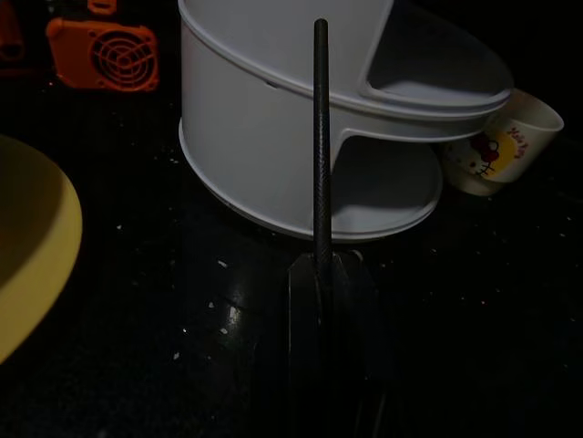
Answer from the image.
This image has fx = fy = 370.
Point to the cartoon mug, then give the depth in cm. (496, 151), 31.7 centimeters
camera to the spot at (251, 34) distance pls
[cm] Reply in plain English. The spot at (251, 34) lies at roughly 18.7 centimeters from the camera.
